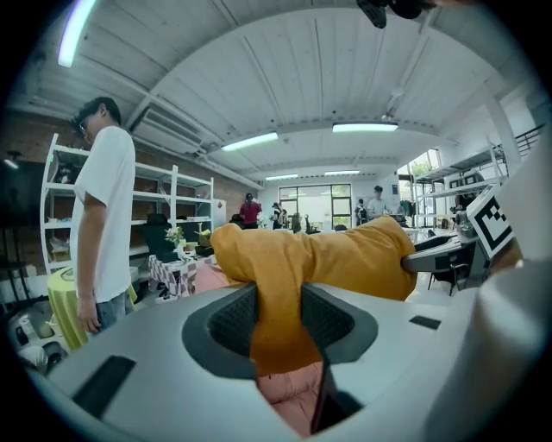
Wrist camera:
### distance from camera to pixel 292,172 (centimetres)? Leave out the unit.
463.6

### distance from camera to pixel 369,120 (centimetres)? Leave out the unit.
188.9

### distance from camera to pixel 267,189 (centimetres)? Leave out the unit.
530.1

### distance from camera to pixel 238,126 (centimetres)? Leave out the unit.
227.2

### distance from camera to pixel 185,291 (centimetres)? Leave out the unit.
85.8

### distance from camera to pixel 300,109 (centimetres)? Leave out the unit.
186.0

